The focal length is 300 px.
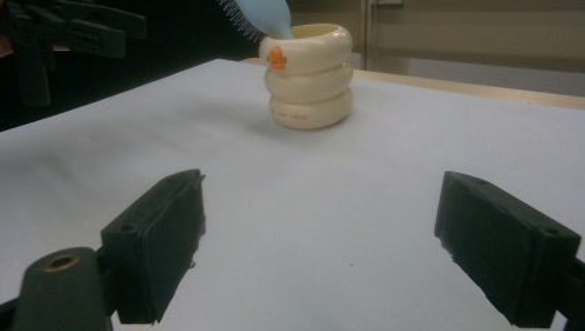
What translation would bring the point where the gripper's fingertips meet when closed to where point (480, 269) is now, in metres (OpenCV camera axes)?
(0.040, 0.019, -0.035)

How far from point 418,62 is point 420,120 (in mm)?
1478

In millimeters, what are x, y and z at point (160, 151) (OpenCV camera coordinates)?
(-151, -18, 346)

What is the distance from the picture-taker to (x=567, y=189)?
0.729ft

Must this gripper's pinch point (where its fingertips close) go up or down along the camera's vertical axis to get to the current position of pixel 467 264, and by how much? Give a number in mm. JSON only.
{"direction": "down", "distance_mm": 19}

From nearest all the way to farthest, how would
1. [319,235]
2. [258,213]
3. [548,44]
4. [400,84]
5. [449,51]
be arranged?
[319,235] < [258,213] < [400,84] < [548,44] < [449,51]

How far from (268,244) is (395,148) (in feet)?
0.533

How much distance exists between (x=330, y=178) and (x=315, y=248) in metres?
0.079

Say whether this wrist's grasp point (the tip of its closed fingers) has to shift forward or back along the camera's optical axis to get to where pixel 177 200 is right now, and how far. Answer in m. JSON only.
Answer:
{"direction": "back", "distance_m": 0.035}

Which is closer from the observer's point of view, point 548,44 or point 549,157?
point 549,157

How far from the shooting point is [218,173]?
295mm

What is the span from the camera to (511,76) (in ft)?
4.520

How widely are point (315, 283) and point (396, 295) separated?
0.155 ft

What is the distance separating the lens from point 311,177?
272 millimetres

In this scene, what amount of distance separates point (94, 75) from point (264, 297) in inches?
25.01

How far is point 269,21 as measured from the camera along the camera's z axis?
0.310 meters

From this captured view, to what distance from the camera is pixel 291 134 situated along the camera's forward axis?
1.122 ft

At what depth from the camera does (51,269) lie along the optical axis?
0.058 meters

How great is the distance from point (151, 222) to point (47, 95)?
1.141 feet

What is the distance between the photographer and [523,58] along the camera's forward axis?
131.7 centimetres

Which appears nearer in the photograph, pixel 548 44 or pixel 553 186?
pixel 553 186

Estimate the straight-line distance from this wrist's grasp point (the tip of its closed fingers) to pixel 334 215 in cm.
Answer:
12.2

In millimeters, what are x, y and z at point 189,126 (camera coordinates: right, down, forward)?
(-134, -53, 394)

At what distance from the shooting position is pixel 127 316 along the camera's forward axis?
0.218 ft

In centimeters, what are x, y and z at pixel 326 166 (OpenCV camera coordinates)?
(3.3, 0.0, 28.4)

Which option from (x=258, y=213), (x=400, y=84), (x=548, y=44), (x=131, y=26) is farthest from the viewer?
(x=548, y=44)
